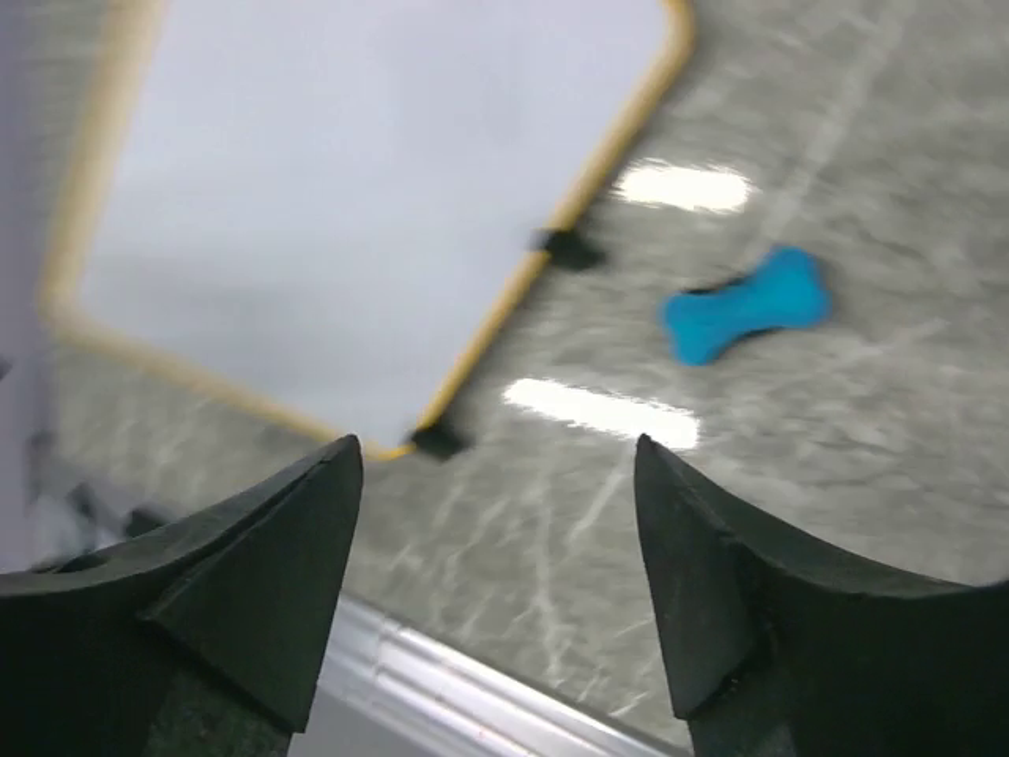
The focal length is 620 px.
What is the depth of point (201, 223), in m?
0.308
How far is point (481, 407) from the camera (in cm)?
39.0
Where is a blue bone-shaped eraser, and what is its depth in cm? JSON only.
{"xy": [782, 295], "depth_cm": 27.7}
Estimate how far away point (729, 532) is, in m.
0.088
